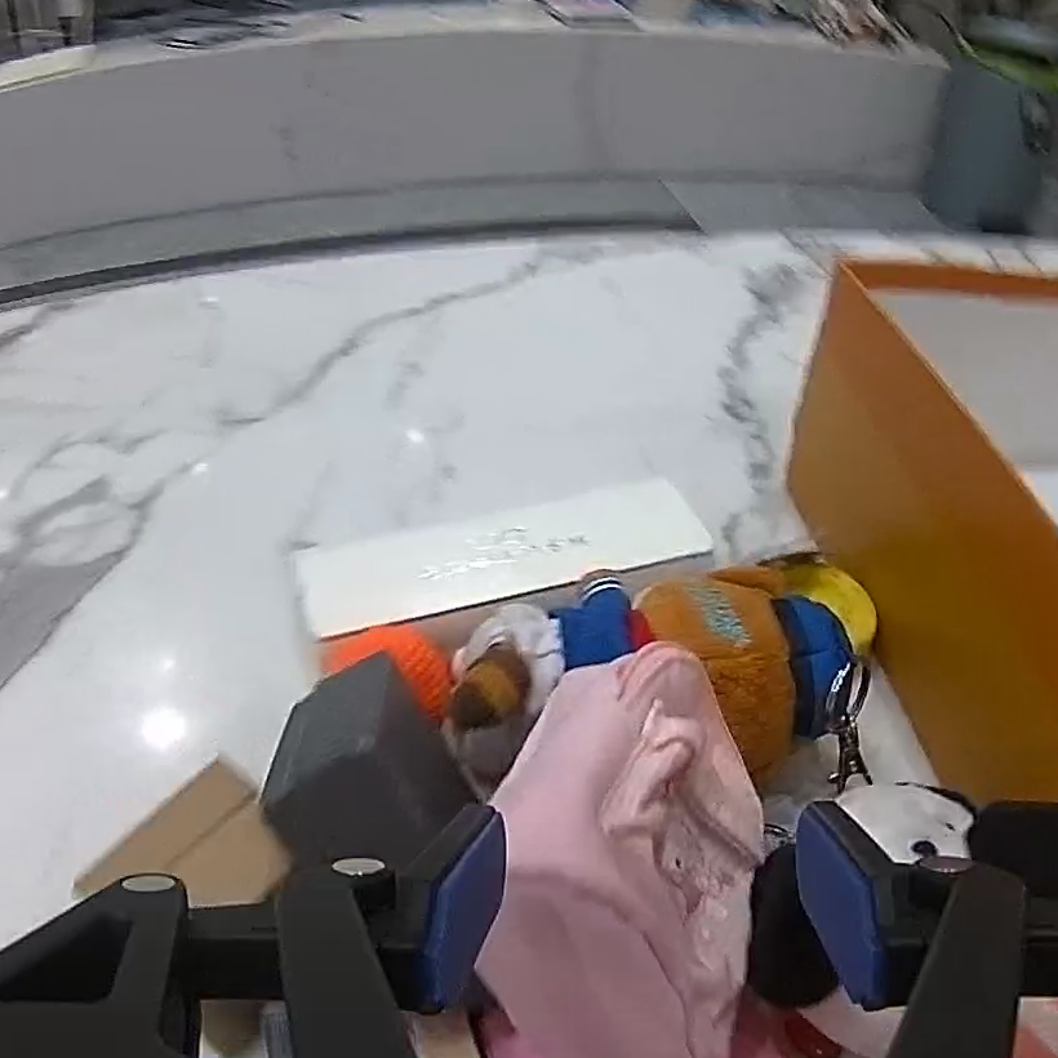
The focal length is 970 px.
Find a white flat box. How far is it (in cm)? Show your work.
Location: (510, 555)
Opposite edges: (304, 613), (708, 530)
Apparent size = √((708 - 304)² + (613 - 530)²) = 412 px
Actual size ≈ 16.0 cm
Depth = focal length · actual size / apparent size = 970 · 16.0 / 412 = 37.7 cm
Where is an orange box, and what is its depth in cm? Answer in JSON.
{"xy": [923, 534], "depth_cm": 34.4}
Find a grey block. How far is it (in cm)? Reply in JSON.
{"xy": [359, 767], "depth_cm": 20.6}
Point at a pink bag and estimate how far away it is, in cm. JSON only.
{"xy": [639, 828], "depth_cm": 20.8}
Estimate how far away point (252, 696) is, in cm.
33.8
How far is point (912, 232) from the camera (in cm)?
180.6
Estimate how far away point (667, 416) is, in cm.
49.4
